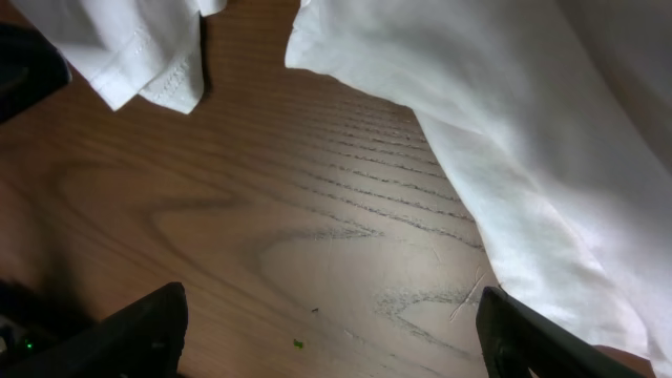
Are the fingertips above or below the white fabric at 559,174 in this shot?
below
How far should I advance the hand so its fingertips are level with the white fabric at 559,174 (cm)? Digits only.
3.8
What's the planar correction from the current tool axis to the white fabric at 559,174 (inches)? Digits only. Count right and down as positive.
+3.1, -1.0
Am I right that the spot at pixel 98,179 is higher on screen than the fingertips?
yes
